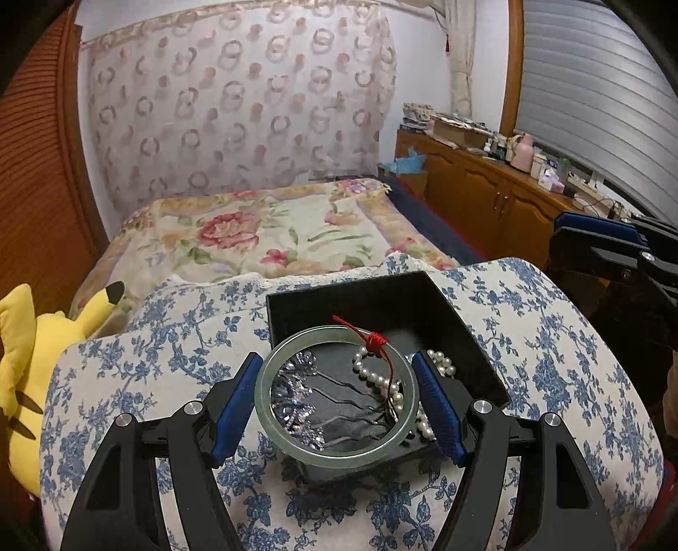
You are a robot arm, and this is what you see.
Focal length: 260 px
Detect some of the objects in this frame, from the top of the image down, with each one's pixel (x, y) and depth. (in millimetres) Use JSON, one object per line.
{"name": "cardboard box", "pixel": [464, 138], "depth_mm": 1284}
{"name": "pink thermos", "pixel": [522, 159], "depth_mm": 1113}
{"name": "cardboard box", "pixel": [416, 183], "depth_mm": 1654}
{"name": "wooden cabinet", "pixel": [501, 211], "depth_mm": 1184}
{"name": "bed", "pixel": [316, 229], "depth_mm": 932}
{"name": "black box", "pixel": [409, 310], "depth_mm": 219}

